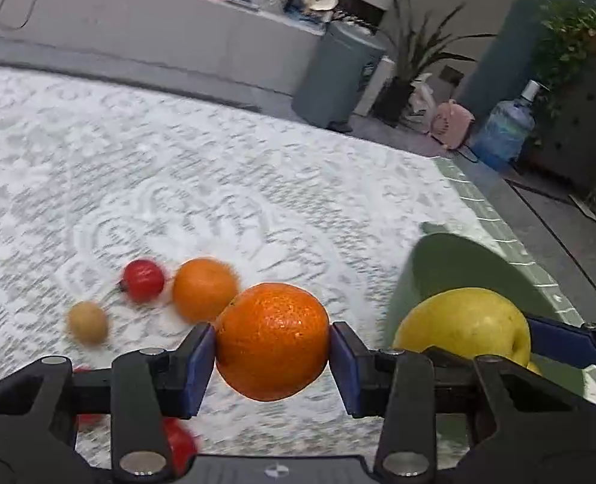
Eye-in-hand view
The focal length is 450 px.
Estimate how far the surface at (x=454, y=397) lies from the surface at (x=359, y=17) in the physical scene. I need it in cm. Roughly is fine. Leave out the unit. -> 224
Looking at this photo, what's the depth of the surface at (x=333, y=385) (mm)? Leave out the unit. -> 318
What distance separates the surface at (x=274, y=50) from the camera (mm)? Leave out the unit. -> 1718
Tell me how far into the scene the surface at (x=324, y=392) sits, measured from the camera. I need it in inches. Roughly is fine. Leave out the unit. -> 12
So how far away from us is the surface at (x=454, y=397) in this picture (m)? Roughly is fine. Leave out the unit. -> 0.09
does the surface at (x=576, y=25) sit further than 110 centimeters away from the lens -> Yes
